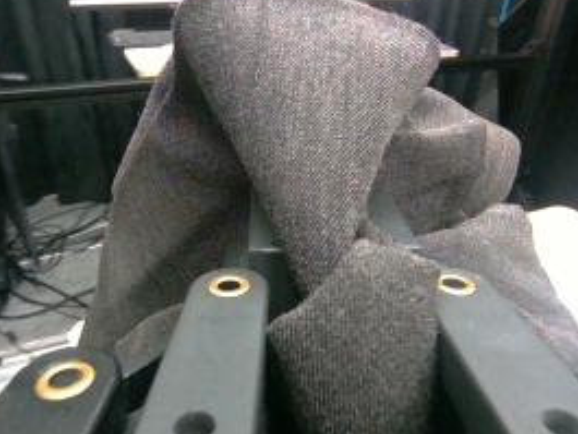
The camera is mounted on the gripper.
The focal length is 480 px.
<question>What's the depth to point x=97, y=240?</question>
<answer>189.6 cm.</answer>
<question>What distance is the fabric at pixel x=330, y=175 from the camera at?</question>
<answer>8.8 cm.</answer>
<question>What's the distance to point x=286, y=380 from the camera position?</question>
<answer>7.1 cm.</answer>
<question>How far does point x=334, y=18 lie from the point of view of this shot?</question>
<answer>9.7 cm.</answer>
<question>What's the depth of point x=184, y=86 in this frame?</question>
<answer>10.6 cm.</answer>
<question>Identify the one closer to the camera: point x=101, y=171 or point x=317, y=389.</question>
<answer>Point x=317, y=389.</answer>
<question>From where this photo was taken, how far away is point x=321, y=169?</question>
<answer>8.8 cm.</answer>
